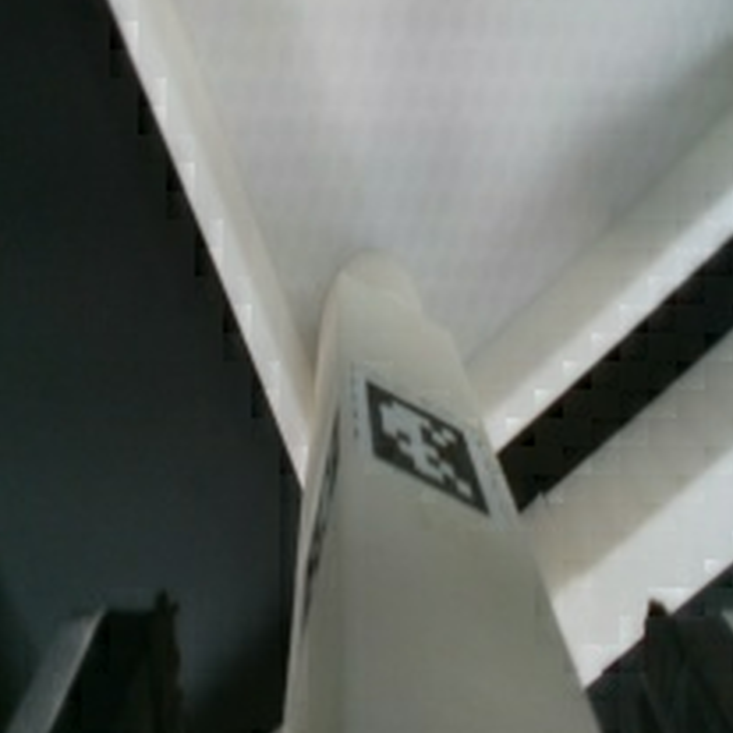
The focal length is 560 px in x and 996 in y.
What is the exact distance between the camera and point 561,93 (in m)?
0.164

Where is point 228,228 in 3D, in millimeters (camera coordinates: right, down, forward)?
(-35, -20, 142)

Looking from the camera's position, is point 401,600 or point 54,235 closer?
point 401,600

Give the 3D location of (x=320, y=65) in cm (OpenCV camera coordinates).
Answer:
(-1.3, -4.9, 16.0)

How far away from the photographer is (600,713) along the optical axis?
0.688ft

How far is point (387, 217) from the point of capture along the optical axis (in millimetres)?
169

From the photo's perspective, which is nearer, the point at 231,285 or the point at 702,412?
the point at 231,285

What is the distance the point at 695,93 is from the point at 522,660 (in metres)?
0.142

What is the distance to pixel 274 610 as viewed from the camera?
0.196 meters

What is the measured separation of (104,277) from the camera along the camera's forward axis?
0.562 ft

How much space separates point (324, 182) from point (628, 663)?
0.148 meters

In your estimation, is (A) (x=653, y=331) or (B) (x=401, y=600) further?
(A) (x=653, y=331)

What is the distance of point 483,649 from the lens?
0.216ft

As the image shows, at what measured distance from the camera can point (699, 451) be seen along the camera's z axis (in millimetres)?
163

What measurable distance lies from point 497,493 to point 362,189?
0.086 m

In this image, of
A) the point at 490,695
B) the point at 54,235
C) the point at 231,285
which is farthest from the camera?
the point at 54,235

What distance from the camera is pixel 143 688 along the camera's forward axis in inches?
3.01

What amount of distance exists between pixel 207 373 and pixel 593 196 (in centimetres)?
12.4

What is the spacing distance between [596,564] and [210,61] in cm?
13.9

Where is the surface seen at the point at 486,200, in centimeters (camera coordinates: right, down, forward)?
(3.7, -2.8, 16.9)

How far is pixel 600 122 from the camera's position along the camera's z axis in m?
0.166

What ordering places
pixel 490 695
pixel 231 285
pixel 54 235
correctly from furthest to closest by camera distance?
pixel 54 235, pixel 231 285, pixel 490 695

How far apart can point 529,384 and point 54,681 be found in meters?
0.121
